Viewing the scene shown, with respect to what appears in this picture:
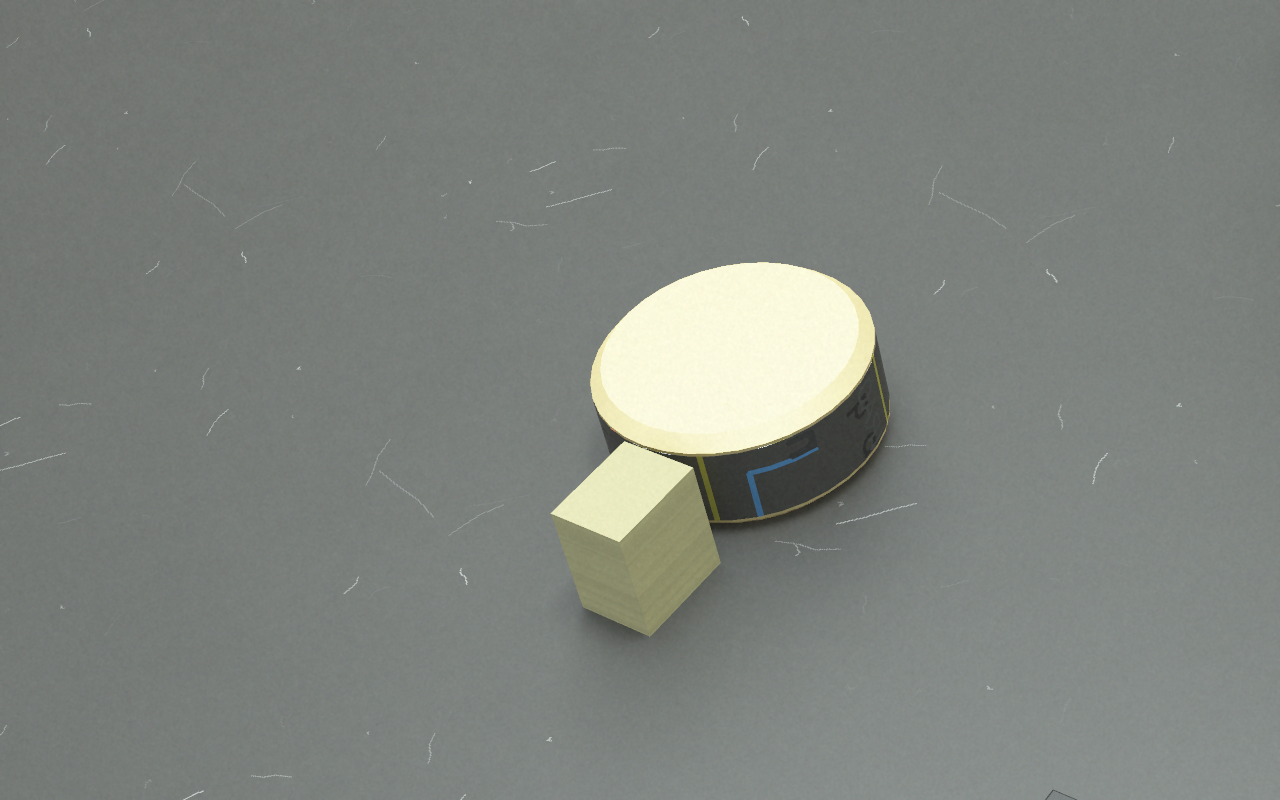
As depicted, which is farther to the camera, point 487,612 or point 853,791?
point 487,612

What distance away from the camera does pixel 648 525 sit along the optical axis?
689 mm

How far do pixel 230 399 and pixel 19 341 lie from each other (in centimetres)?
10.1

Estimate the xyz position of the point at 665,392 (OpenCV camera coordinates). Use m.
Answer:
(0.007, -0.002, 0.728)

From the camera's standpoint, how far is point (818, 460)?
718mm

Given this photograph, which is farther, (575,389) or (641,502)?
(575,389)

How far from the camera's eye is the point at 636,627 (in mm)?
706

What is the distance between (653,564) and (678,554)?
1.1 cm

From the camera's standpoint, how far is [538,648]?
711 millimetres

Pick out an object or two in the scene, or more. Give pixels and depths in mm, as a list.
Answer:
- block [636, 537]: 687 mm

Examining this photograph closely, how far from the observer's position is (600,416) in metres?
0.735

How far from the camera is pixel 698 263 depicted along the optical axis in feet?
2.727

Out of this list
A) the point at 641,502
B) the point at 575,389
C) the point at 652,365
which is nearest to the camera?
the point at 641,502

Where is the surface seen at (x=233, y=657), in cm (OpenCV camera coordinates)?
(-11.8, 7.5, 73.7)

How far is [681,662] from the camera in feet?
2.277

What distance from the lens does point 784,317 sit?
2.434 feet

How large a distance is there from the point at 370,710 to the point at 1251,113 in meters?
0.348

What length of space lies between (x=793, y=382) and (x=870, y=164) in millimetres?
156
